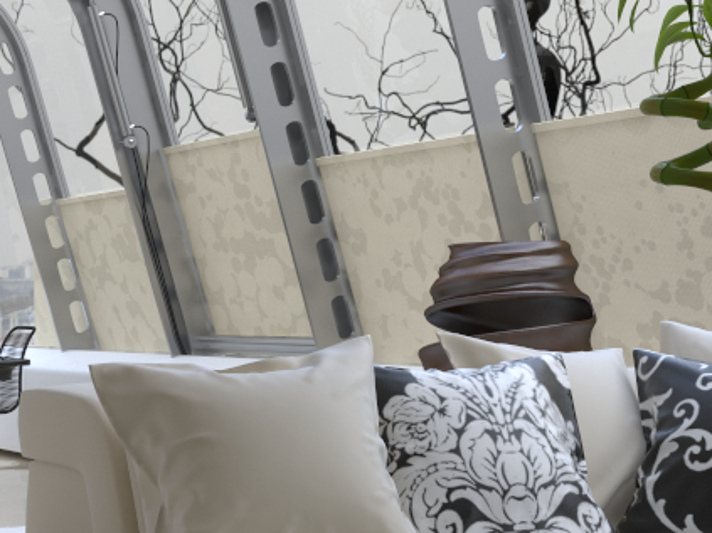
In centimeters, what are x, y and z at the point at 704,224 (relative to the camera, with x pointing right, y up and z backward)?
(125, 15, -550)

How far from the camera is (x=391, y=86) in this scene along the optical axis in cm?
679

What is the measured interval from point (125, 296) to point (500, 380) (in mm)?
6452

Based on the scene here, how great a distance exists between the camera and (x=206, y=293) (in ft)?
28.1

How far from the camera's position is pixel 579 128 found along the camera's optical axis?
584cm

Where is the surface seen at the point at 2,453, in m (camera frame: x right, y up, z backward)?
(-2.48, -1.31, -10.30)

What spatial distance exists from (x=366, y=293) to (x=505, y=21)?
1.78m

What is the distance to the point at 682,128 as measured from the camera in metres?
5.45

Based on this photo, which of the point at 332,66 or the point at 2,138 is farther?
the point at 2,138

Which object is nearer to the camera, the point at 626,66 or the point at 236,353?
the point at 626,66

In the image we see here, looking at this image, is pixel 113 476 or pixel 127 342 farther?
pixel 127 342

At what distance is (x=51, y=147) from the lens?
9.77m

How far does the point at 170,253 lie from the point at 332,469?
19.0ft

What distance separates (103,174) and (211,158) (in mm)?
1457

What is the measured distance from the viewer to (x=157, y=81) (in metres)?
8.42

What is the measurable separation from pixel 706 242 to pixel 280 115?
8.05 ft

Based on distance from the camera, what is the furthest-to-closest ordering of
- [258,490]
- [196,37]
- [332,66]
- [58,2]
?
[58,2] > [196,37] > [332,66] > [258,490]

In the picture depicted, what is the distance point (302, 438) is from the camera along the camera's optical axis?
284 cm

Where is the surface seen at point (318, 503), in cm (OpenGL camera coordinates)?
(-7, -44, -278)

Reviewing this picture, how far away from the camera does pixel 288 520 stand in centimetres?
275

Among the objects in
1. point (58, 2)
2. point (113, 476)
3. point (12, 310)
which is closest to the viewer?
point (113, 476)

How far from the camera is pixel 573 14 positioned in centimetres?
580

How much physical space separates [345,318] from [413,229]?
850 mm
